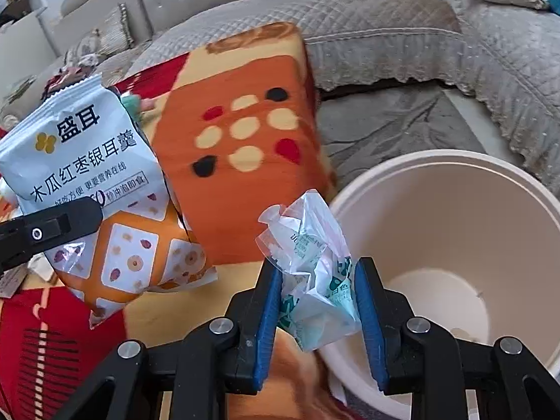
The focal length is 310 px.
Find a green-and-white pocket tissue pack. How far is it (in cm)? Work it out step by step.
Location: (302, 241)
Opposite edges: (283, 277), (351, 260)
Span in pixels = √((351 - 283)² + (277 - 260)²) = 70 px
Actual span ≈ 2.6 cm
Distance = focal length · actual span / span in pixels = 310 · 2.6 / 70 = 11.5 cm
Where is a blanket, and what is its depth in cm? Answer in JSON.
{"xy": [230, 128], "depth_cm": 31.2}
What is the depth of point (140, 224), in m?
0.14
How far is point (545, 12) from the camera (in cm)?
57.4
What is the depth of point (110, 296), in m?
0.13
